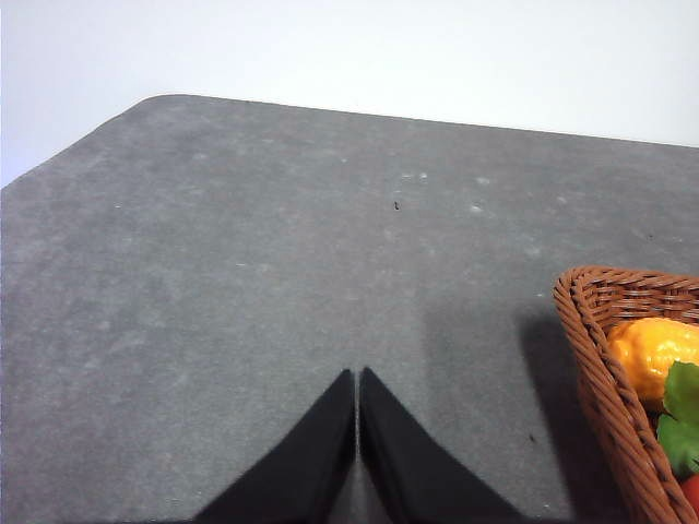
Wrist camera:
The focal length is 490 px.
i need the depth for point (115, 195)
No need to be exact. Roughly 17 inches from the viewpoint.
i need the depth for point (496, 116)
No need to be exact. Roughly 28 inches from the viewpoint.
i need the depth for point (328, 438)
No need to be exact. Roughly 4 inches from the viewpoint.
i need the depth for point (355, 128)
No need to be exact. Roughly 26 inches from the viewpoint.
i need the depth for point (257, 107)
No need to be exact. Roughly 28 inches from the viewpoint.
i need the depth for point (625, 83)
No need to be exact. Roughly 27 inches from the viewpoint.
